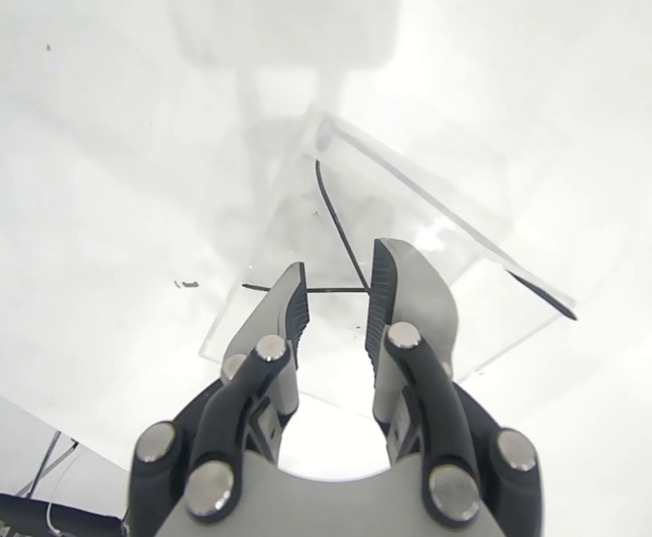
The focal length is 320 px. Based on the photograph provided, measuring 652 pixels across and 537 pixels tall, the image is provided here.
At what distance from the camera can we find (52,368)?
0.698 ft

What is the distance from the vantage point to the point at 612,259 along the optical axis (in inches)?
5.07

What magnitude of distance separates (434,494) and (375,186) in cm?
9.5

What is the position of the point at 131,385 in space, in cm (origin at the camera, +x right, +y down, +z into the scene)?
(-12.9, 7.7, 21.7)

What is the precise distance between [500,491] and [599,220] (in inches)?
4.37

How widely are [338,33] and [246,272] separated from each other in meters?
0.10

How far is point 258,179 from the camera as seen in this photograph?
0.12 metres

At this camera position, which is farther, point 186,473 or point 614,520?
point 614,520

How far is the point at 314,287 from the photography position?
15.2cm

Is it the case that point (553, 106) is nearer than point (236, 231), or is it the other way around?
point (553, 106)

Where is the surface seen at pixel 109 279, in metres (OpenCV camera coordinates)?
(-0.107, 0.005, 0.161)

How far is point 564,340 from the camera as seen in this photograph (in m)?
0.16

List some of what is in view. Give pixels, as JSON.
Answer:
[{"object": "thin black zip tie", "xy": [337, 225]}, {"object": "clear plastic block", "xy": [457, 246]}]

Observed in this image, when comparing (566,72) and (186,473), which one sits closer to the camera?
(186,473)

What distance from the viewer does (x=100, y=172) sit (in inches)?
4.99

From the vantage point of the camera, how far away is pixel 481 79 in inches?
3.80

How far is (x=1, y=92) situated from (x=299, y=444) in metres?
0.25

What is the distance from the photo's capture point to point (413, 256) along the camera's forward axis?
0.10m
